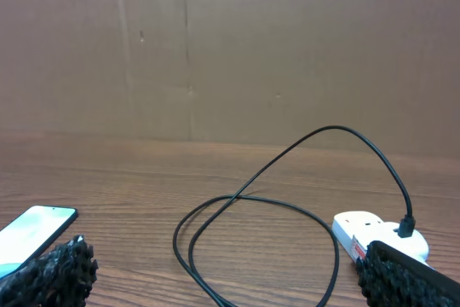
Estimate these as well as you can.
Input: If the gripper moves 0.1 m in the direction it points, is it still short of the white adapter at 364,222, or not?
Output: Yes
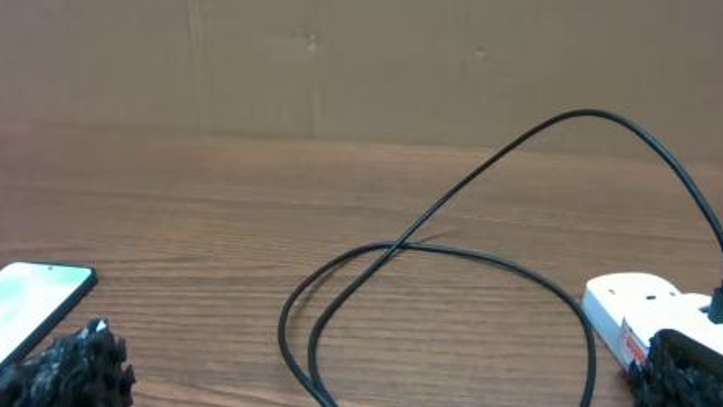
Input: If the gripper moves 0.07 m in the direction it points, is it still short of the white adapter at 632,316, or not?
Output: Yes
